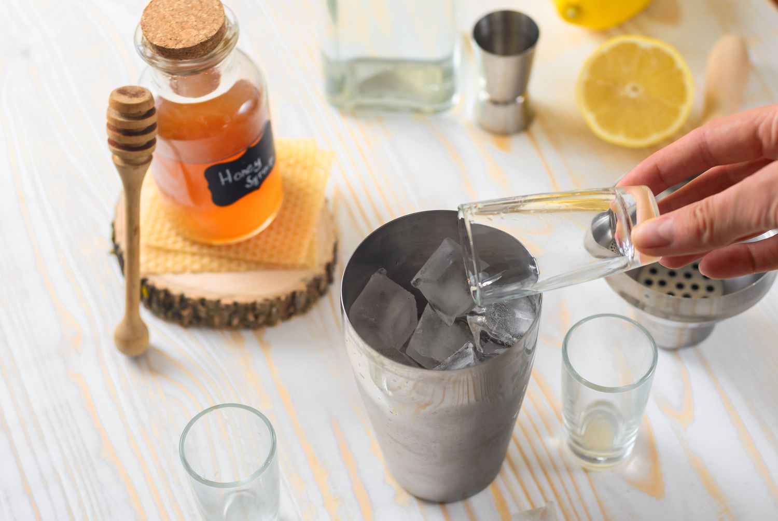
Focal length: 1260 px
**Question:** Report the depth value at the clear glass shot glass at x=551, y=239.
**Answer:** 56.6 cm, roughly.

**Question:** Please tell me whether the stainless steel jigger or the wooden honey dipper is farther from the camera.
**Answer:** The stainless steel jigger is further.

**Question:** The halved lemon at x=636, y=90 — how wide is it in reality?
**Answer:** roughly 6.7 cm

**Question:** Next: overall length of the wooden honey dipper.
**Answer:** About 13.4 cm, I think.

